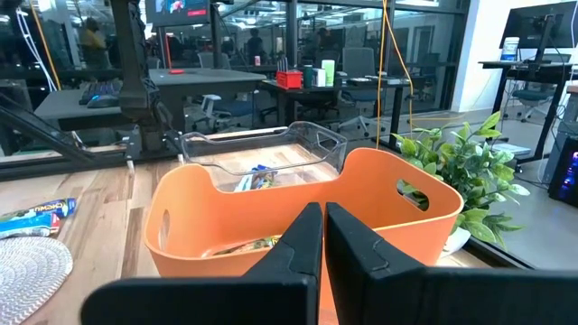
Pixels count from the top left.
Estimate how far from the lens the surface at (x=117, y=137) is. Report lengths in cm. It's 100.5 centimeters away.
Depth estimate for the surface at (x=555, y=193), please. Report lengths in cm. I'd say 234.8 centimeters.
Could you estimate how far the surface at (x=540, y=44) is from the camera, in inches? Depth: 103.5 inches.
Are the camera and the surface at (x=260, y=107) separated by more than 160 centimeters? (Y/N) Y
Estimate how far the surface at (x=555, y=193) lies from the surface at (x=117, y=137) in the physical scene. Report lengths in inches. ~120.3 inches
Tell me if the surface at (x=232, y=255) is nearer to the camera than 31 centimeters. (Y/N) Y
